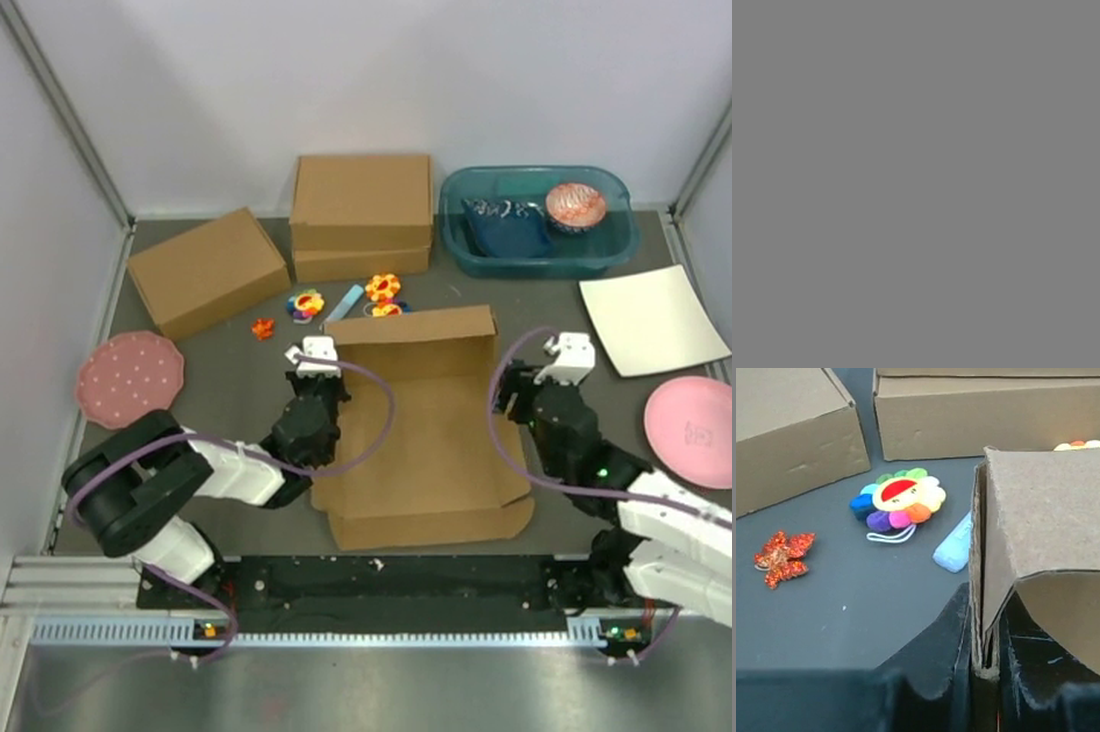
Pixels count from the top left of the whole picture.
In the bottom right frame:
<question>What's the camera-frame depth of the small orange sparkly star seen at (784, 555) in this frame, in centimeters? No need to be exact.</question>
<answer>34 cm</answer>
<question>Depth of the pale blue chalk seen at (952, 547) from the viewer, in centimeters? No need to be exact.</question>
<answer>32 cm</answer>
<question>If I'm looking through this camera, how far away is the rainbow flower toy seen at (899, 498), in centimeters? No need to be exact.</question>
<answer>35 cm</answer>
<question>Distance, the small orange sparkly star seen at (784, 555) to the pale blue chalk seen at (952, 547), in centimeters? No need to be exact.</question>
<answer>12 cm</answer>
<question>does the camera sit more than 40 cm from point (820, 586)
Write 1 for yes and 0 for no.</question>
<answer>0</answer>
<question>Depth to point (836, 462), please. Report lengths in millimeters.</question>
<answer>380 mm</answer>
